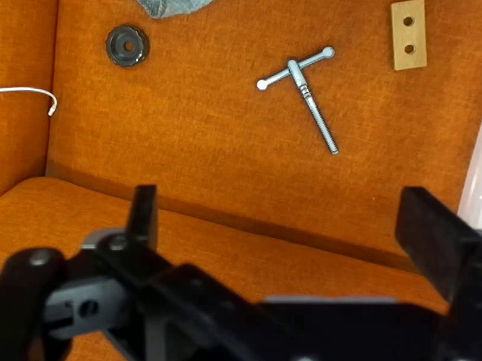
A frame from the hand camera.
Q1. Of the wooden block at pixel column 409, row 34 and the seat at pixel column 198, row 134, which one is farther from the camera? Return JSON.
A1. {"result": "seat"}

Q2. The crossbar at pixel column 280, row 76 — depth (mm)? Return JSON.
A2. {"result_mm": 642}

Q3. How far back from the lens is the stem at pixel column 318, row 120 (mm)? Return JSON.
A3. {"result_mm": 645}

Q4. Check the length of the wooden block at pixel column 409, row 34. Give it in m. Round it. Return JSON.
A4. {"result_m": 0.09}

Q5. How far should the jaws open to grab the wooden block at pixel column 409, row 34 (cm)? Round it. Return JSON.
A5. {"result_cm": 4}

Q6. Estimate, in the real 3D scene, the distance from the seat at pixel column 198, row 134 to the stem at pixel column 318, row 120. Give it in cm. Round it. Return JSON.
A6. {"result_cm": 18}

